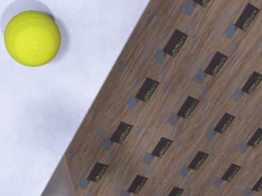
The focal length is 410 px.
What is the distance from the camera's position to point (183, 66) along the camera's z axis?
4.459 feet

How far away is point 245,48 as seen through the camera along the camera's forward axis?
1399mm

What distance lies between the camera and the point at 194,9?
1.279 m

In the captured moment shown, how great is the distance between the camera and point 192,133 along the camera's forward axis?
1.499 meters

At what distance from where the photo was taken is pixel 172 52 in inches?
52.09

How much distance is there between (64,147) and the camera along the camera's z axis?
0.362 meters
